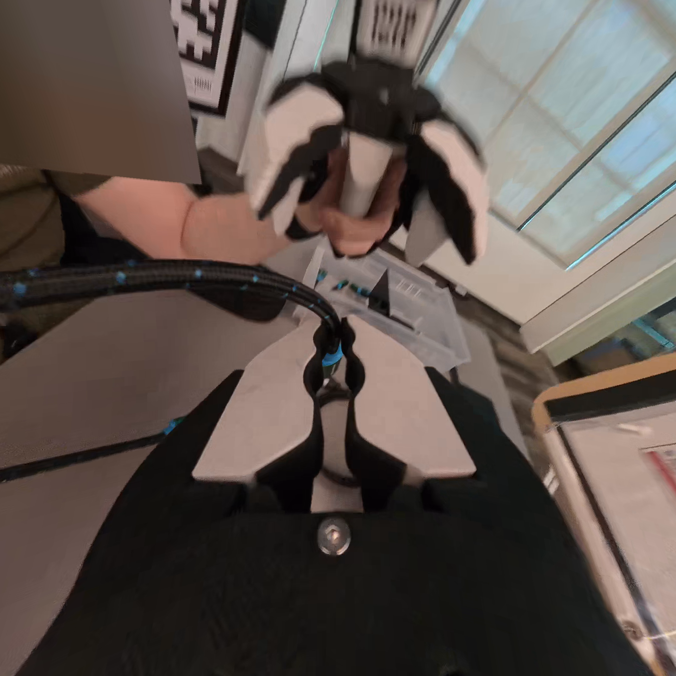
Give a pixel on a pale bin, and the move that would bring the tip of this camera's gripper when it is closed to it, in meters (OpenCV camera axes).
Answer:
(431,329), offset (0.202, -0.011, 0.462)

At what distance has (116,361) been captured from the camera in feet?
1.005

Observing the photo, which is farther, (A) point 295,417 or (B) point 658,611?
(B) point 658,611

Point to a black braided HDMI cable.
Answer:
(164, 278)

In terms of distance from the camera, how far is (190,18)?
580 millimetres

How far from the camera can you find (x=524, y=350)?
302.1cm

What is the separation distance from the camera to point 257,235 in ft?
1.050

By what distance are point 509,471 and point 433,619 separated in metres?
0.036

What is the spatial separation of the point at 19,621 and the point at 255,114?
275.0 centimetres

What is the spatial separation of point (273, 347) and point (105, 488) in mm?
251

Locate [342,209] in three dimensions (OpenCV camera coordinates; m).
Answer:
(0.003, -0.097, 0.215)

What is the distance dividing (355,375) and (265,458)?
42mm

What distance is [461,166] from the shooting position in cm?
13.5

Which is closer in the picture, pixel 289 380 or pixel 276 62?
pixel 289 380

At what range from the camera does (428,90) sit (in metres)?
0.171

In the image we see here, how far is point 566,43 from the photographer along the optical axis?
1.952 metres

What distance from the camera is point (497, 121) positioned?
2.267 meters

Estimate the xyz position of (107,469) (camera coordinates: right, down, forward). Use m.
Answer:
(-0.202, 0.116, 0.249)

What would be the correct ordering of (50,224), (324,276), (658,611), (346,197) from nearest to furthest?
1. (346,197)
2. (658,611)
3. (50,224)
4. (324,276)
